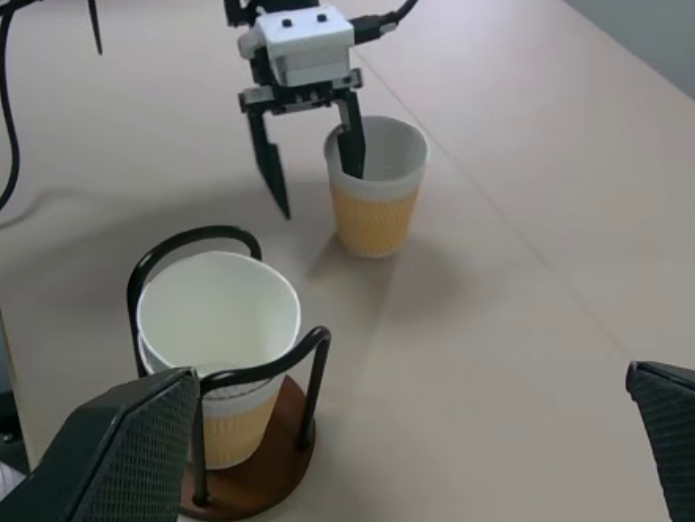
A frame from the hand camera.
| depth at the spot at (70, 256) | 43.3 cm. |
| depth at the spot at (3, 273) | 41.1 cm. |
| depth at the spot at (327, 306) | 44.4 cm. |
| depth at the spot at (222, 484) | 33.0 cm. |
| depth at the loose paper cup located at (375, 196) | 43.5 cm. |
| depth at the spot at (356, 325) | 43.8 cm. |
